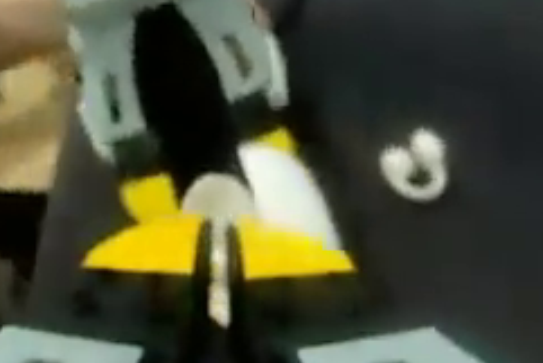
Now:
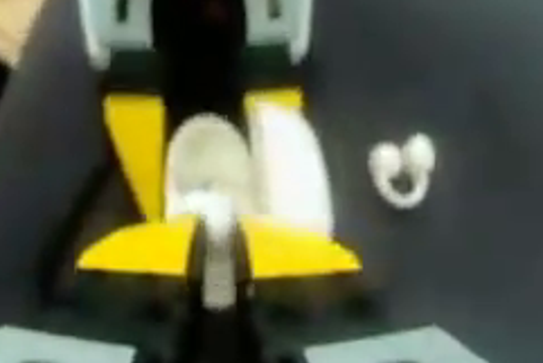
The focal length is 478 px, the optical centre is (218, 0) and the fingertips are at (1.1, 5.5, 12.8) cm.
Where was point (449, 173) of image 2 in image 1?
[468, 156]
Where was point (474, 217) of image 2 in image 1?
[504, 189]
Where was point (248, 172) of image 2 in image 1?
[252, 212]
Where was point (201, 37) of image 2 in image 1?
[191, 111]
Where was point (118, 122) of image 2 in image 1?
[135, 202]
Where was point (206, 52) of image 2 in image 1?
[198, 123]
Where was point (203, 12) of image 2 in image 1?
[189, 90]
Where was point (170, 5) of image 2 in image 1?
[156, 94]
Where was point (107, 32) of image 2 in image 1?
[107, 133]
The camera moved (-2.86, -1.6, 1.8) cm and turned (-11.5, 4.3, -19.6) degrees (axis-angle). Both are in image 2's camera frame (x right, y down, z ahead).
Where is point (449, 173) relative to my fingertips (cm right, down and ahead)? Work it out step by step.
Same point in image 1: (468, 156)
Lens distortion: too large to triangulate
Depth ≈ 19.0 cm
Right of the camera ≈ 10.6 cm
Down from the camera ≈ 7.9 cm
Offset = (right, down, depth) − fingertips = (10.6, 7.9, 19.0) − (1.1, 5.5, 12.8) = (9.5, 2.4, 6.2) cm
If I closed now, would that point be between the fingertips? no
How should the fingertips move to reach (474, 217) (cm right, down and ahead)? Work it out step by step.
Same point in image 1: (504, 189)
Lens distortion: too large to triangulate
Depth ≈ 17.4 cm
Right of the camera ≈ 11.3 cm
Down from the camera ≈ 9.6 cm
Offset = (right, down, depth) − fingertips = (11.3, 9.6, 17.4) − (1.1, 5.5, 12.8) = (10.2, 4.1, 4.6) cm
If I closed now, would that point be between the fingertips? no
